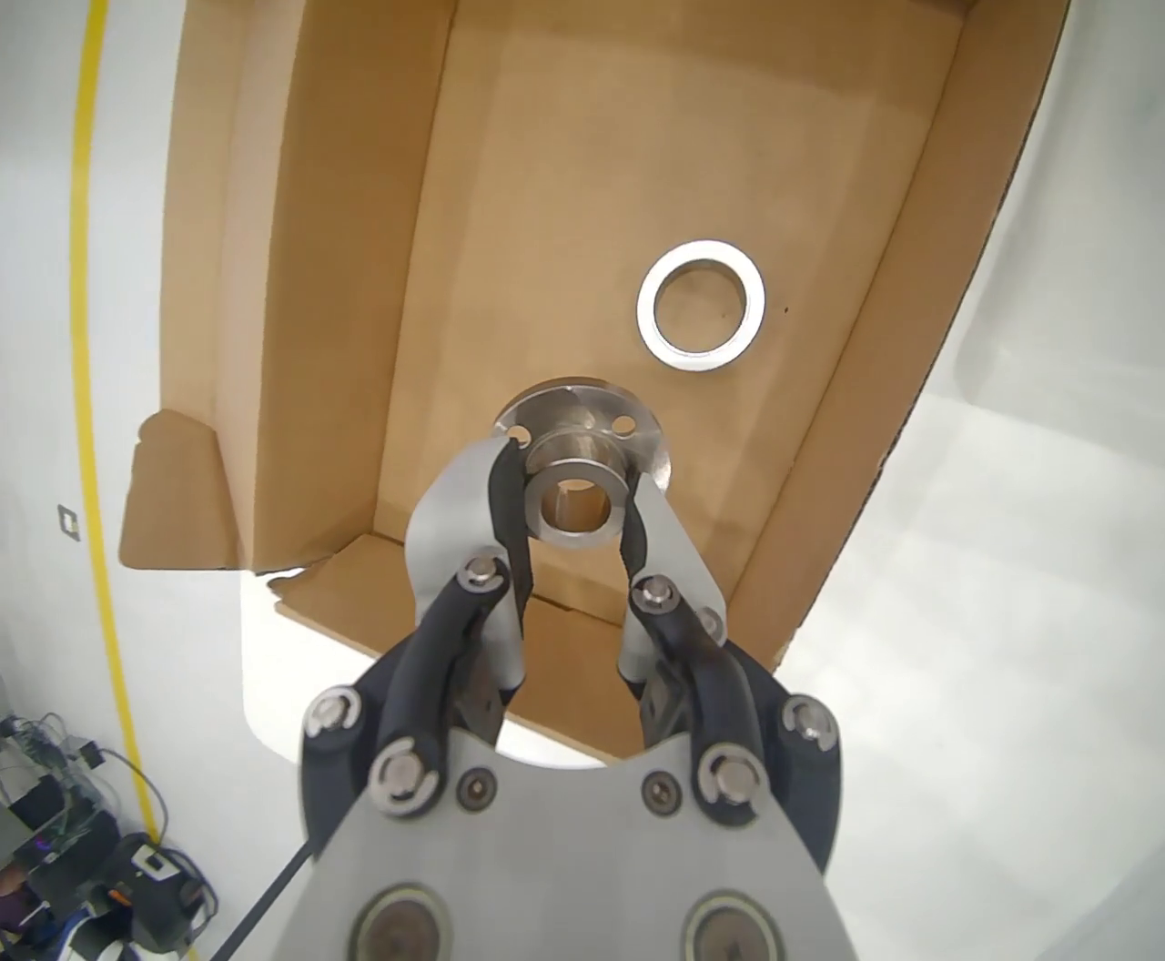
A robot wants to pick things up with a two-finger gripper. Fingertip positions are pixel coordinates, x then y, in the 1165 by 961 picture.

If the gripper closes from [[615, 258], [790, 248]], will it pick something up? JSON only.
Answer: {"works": false, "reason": "slips"}

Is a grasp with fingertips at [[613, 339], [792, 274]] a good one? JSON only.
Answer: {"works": true}

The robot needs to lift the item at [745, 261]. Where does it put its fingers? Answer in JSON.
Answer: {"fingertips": [[615, 319], [790, 302]]}

